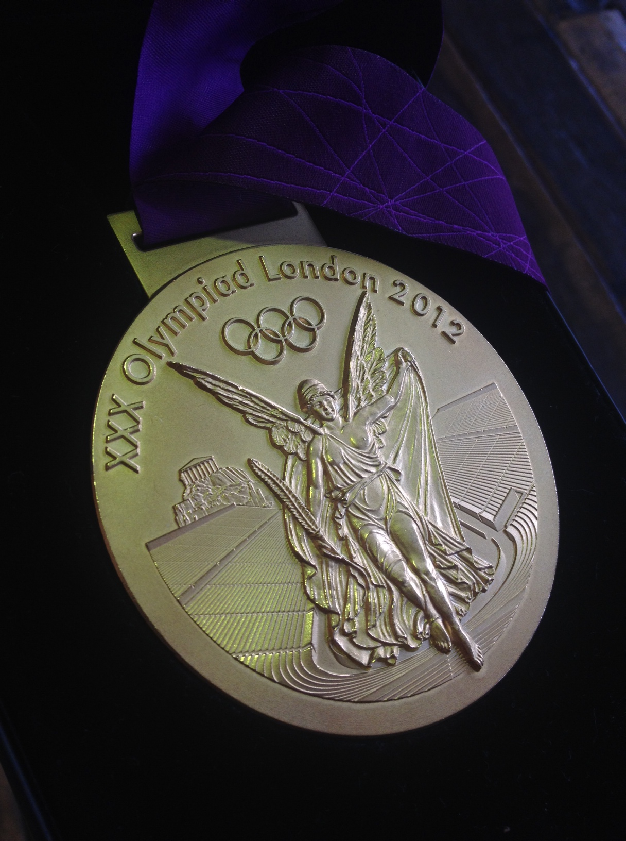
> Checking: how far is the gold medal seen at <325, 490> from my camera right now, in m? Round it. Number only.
0.17
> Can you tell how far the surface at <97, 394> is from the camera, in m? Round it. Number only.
0.16
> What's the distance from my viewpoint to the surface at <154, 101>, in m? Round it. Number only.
0.18
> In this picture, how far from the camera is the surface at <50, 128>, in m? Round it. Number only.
0.19
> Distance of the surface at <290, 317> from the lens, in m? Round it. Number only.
0.18
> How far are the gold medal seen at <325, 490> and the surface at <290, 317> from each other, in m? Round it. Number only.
0.03
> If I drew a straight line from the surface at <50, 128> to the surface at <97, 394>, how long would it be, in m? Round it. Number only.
0.06
